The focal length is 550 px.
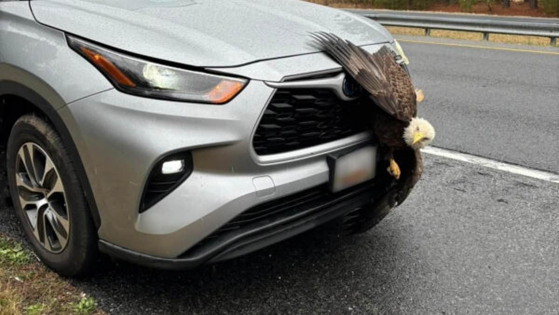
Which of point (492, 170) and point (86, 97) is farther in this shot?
point (492, 170)

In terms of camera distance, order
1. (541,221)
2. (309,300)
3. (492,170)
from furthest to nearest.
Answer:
(492,170), (541,221), (309,300)

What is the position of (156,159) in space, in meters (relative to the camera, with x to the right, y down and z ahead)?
(-0.47, 0.01, 2.08)

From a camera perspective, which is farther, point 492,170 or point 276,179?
point 492,170

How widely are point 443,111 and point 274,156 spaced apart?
4310mm

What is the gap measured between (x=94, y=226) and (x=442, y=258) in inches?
72.7

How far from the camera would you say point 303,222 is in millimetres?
2436

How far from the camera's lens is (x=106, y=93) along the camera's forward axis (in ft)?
7.09

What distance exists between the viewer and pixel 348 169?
98.7 inches

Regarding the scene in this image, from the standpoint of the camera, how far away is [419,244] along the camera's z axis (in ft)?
10.5

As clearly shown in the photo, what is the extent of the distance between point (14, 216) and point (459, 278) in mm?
2613

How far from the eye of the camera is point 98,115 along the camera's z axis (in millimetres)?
2164

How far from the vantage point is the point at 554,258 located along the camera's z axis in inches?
120

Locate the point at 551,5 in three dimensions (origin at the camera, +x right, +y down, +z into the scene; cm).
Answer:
(1420, -790, 2864)

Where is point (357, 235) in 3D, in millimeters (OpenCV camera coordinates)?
(462, 466, 3271)

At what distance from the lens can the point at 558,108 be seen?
624cm

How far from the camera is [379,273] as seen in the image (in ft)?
9.50

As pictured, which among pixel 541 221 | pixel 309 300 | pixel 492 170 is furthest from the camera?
pixel 492 170

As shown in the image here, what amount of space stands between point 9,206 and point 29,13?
1.35 meters

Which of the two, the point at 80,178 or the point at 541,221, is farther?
the point at 541,221

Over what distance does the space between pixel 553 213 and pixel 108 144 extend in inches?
113

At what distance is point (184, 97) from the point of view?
7.05 feet

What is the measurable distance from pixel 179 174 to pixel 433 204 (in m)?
2.14
